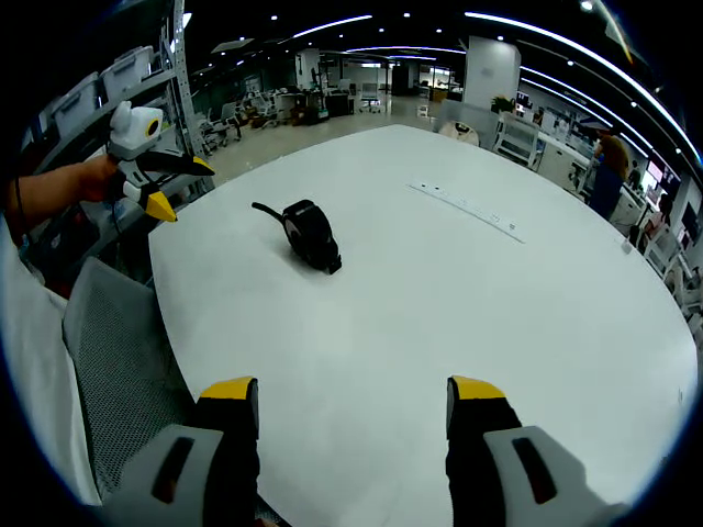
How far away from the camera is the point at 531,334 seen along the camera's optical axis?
0.256m

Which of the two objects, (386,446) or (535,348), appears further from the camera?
(535,348)

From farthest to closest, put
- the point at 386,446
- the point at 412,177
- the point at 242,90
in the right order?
the point at 242,90 > the point at 412,177 > the point at 386,446

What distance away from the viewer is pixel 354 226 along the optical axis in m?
0.413

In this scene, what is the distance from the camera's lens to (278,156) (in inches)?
106.34

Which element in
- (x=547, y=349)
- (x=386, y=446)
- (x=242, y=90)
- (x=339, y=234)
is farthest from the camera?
(x=242, y=90)

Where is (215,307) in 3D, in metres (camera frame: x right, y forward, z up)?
(-0.208, 0.297, -0.054)

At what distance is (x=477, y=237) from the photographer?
394mm

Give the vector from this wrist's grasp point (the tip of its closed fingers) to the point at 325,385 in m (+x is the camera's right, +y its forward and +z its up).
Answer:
(-0.037, 0.104, -0.063)

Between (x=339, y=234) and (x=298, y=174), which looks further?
(x=298, y=174)

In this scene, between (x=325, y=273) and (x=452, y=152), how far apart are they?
0.719 metres

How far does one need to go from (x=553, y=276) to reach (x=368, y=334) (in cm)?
37.2

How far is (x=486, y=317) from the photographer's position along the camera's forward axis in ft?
0.921

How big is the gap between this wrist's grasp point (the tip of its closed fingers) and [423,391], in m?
0.138

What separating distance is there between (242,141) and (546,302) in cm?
489.0

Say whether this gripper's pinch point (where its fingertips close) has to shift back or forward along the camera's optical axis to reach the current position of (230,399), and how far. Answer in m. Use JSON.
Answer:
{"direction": "back", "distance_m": 0.054}

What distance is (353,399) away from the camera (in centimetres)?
22.0

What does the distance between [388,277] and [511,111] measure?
12.867 ft

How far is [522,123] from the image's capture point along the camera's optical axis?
1814 millimetres

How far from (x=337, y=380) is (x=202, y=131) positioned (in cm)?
513.8

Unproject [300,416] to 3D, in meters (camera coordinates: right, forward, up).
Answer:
(-0.059, 0.205, -0.153)

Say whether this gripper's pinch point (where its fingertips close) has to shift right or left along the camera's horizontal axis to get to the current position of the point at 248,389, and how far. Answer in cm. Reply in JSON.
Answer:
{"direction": "left", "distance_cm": 4.9}

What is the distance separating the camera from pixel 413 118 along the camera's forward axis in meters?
4.274

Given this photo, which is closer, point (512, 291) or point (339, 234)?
point (512, 291)

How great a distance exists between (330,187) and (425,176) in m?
0.257

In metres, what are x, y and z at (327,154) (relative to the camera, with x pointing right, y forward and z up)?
(-0.092, 0.684, 0.379)

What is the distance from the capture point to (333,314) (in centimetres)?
29.2
